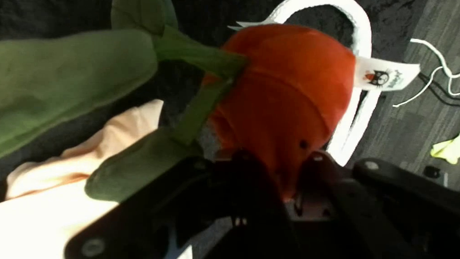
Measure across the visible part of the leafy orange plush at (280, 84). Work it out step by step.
Physical size: about 6.1 cm
Endpoints: (239, 148), (317, 30)
Apparent size = sqrt((317 - 239)^2 + (148 - 30)^2) = 141 px
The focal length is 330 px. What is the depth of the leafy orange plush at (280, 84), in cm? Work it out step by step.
Distance = focal length * physical size / apparent size = 330 * 6.1 / 141 = 14.3 cm
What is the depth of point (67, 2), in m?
0.235
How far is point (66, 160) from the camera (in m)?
0.248
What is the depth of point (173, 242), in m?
0.109
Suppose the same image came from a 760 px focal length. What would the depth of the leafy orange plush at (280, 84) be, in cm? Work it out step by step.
Distance = focal length * physical size / apparent size = 760 * 6.1 / 141 = 32.9 cm
